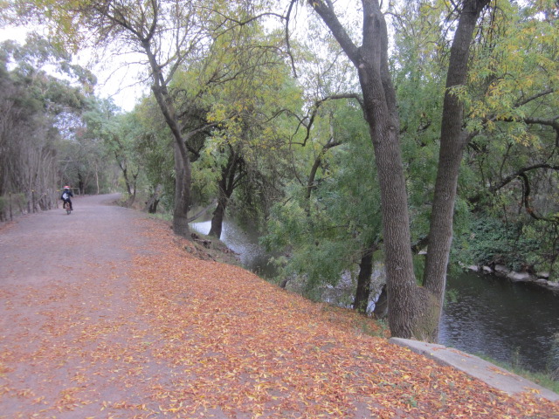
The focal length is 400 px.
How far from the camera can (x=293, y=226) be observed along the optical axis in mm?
11500

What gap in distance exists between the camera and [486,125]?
7.18 meters

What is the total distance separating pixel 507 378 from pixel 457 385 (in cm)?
89

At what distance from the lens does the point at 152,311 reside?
21.2 feet

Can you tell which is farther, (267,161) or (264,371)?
(267,161)

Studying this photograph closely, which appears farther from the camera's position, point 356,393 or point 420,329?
point 420,329

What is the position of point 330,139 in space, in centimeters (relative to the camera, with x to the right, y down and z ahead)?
(155, -213, 1201)

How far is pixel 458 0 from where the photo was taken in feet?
23.9

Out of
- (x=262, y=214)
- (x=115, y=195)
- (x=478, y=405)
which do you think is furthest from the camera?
(x=115, y=195)

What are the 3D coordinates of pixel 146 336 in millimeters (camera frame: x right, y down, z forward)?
(-1784, 1703, 5312)

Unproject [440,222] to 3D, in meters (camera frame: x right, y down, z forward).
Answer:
(2.92, 0.23, 7.19)

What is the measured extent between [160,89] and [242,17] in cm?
531

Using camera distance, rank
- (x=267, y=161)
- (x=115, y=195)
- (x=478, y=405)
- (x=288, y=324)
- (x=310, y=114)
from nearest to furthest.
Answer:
1. (x=478, y=405)
2. (x=288, y=324)
3. (x=310, y=114)
4. (x=267, y=161)
5. (x=115, y=195)

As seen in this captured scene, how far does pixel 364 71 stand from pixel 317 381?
4.95 meters

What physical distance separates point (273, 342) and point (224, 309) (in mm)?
1916

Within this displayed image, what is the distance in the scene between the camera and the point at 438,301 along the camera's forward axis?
7.09 meters

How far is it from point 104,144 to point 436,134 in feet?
103

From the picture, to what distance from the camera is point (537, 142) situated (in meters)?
7.84

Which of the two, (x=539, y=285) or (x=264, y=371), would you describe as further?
(x=539, y=285)

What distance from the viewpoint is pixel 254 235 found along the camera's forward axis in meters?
29.0

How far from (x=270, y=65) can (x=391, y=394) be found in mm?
8311

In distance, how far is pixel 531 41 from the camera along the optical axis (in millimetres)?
7668

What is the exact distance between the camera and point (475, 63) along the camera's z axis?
7.50 m
